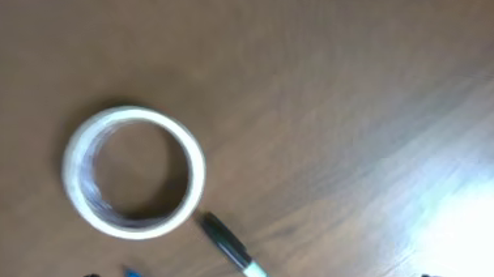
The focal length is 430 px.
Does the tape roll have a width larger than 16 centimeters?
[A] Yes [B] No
B
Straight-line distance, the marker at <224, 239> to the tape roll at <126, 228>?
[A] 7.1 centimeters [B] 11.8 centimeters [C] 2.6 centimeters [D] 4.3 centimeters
A
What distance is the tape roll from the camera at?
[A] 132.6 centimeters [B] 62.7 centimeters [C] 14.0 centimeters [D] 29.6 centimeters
D
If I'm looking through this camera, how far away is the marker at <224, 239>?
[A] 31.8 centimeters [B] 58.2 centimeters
A
